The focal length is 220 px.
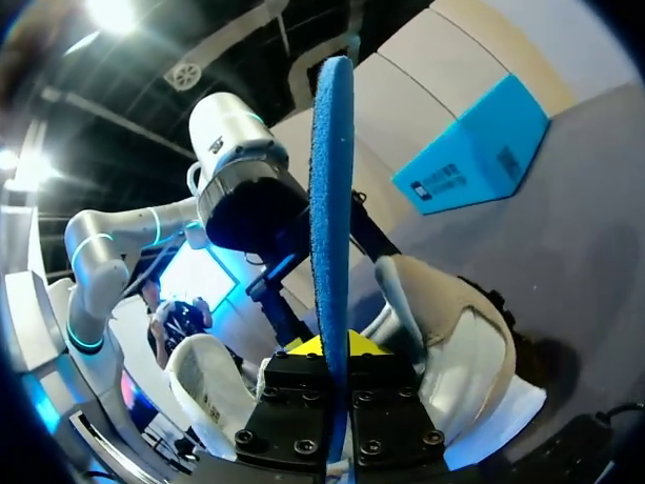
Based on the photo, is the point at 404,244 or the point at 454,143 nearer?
the point at 454,143

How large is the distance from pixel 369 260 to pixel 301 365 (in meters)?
0.649

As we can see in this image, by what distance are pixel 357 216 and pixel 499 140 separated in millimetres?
287

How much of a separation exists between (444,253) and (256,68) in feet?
16.100

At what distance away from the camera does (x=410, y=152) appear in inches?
66.07

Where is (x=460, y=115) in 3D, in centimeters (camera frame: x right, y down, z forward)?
(115.8, -112.4, 141.2)

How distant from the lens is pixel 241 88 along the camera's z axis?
359.8 centimetres

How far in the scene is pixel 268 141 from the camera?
8.23 inches

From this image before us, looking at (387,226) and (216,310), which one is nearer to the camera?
(387,226)

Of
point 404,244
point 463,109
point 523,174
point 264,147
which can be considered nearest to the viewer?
point 264,147

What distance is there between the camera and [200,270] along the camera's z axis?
1817 mm

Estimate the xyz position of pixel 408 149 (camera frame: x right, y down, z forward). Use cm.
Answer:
(72.1, -79.7, 167.7)

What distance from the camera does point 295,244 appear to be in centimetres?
18.3

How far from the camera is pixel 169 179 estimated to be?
4.031 meters

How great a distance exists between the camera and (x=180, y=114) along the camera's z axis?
317.9 cm

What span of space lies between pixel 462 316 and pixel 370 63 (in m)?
2.247

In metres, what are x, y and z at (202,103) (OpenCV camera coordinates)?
(-0.179, -0.201, 0.242)

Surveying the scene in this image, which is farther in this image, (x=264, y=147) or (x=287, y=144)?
(x=287, y=144)

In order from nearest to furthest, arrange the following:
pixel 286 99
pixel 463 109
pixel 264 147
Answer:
pixel 264 147 → pixel 463 109 → pixel 286 99

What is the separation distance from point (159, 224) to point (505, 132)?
747 millimetres

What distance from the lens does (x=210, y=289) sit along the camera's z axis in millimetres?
1809

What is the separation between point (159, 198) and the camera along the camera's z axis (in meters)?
4.102

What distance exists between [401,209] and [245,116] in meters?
1.664
